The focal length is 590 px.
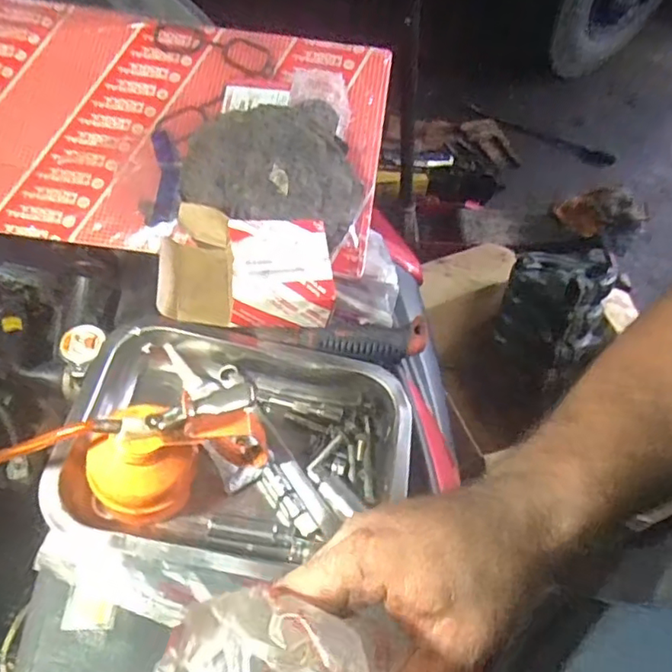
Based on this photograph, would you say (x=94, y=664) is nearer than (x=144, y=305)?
Yes

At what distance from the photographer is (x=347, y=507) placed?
452mm

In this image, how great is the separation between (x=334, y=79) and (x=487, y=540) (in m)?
0.564

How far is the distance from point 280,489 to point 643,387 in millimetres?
272

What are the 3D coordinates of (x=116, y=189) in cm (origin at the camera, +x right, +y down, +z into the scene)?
(-22.6, -15.2, 61.0)

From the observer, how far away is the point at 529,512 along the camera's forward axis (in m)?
0.272

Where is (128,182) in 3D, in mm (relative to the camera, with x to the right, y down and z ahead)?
(-215, -159, 610)

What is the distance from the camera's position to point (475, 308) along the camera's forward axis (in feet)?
4.413

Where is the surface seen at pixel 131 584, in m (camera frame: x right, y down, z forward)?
(-0.144, 0.176, 0.417)

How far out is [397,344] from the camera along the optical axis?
0.532 metres

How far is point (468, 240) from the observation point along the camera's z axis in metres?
1.690

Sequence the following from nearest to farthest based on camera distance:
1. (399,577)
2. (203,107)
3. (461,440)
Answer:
(399,577)
(203,107)
(461,440)

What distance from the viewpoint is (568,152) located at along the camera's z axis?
6.897ft

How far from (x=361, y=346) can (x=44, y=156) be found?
0.397m

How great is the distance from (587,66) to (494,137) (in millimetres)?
685

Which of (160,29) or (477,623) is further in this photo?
(160,29)

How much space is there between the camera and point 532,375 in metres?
1.350

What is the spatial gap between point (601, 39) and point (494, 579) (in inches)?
106.87

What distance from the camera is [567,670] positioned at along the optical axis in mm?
269

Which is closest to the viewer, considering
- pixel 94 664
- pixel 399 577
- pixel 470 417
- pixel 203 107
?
pixel 399 577

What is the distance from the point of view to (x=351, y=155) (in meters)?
0.619

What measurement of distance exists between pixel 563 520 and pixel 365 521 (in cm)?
9.1

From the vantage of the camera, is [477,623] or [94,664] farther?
[94,664]
